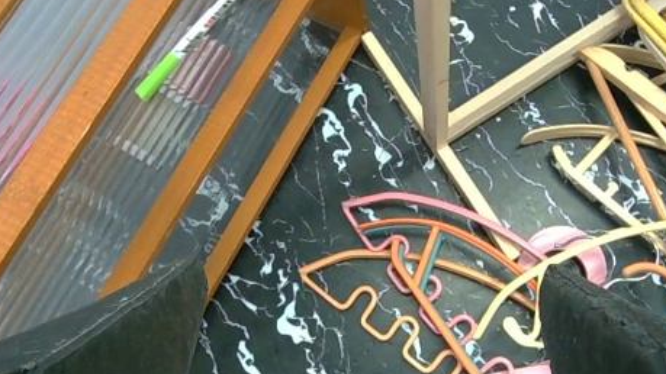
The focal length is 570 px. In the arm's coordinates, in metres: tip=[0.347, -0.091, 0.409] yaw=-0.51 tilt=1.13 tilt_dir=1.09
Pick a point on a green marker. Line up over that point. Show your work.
Green marker: pixel (147, 87)
Spot straight below the gripper: (400, 328)
Offset right in the image: about -0.188 m
Offset up in the image: about 0.174 m
Image right, in the arm's axes = (cos(yaw), sin(yaw)) = (cos(-0.51), sin(-0.51)) = (0.873, -0.488)
Image up, in the arm's axes = (-sin(yaw), cos(yaw)) = (0.488, 0.873)
Move = offset right * image right + offset up * image up = -0.188 * (0.873, -0.488) + 0.174 * (0.488, 0.873) = (-0.079, 0.244) m
Goal = tip + move = (0.347, -0.091) + (-0.079, 0.244) = (0.268, 0.153) m
Distance to move = sqrt((-0.079)^2 + 0.244^2) = 0.256 m
Lined up before the move (within 0.02 m)? 0.256 >= 0.02, so no
